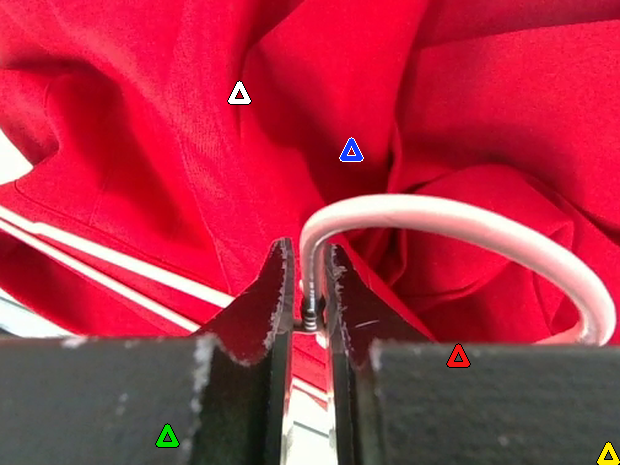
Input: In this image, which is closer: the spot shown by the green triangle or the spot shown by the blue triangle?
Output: the spot shown by the green triangle
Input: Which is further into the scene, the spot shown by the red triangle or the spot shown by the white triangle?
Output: the spot shown by the white triangle
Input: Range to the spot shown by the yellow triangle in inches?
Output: around 1.3 in
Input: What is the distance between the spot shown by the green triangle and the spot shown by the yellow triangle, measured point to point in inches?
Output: around 1.2 in
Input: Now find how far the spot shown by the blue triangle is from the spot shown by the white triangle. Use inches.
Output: around 1.9 in
